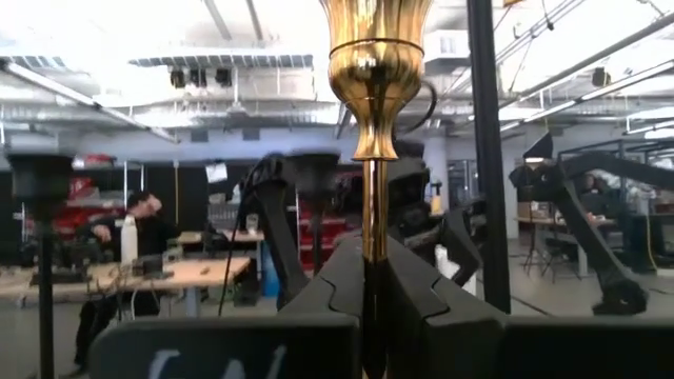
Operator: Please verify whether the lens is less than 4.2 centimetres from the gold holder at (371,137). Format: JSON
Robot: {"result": false}
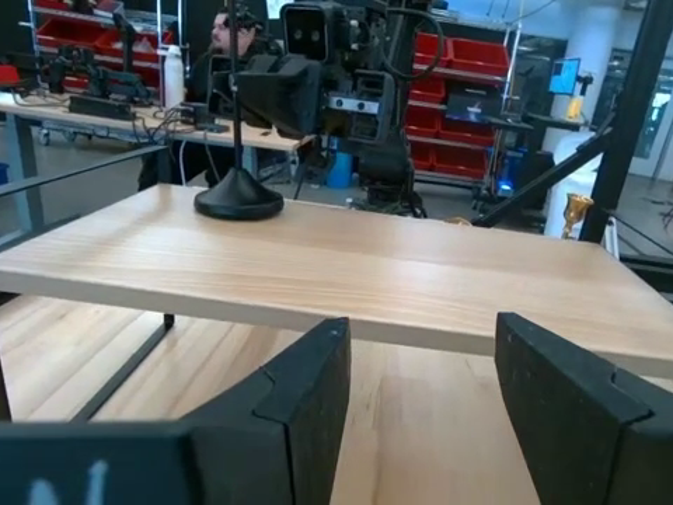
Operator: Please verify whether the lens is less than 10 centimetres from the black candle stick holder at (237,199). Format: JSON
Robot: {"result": false}
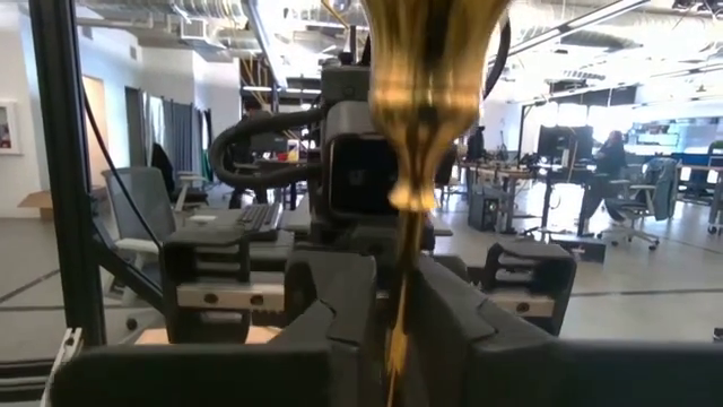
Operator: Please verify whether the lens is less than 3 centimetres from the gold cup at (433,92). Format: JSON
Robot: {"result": false}
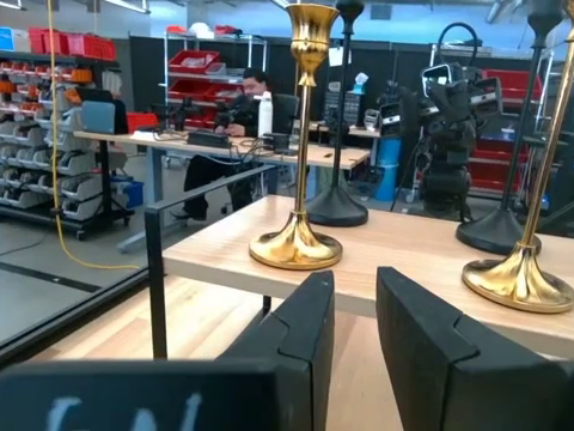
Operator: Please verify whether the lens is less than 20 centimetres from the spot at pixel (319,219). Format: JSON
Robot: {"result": false}
